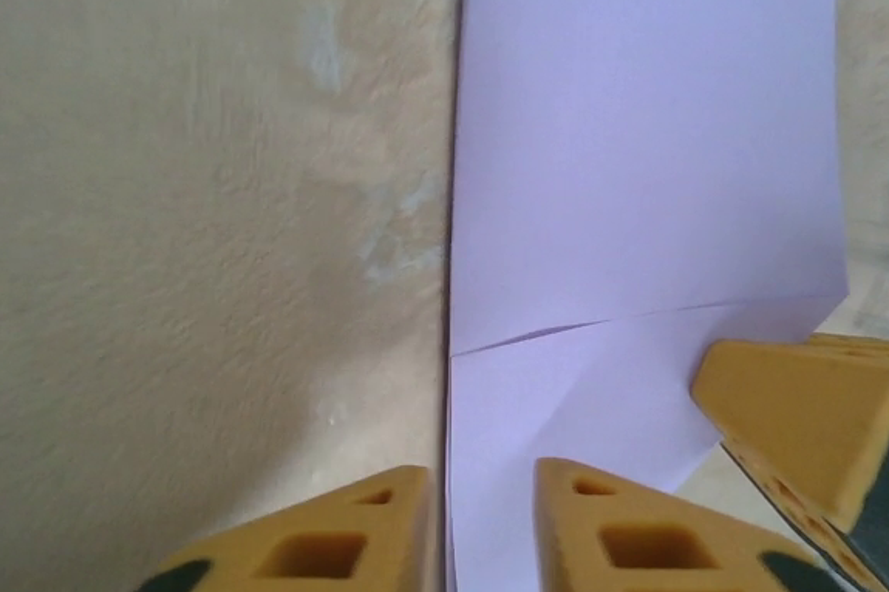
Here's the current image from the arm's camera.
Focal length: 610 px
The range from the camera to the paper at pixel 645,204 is 13.3 centimetres.
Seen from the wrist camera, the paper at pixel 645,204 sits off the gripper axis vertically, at 2.6 centimetres up.
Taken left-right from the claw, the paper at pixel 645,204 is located 3.7 centimetres right.
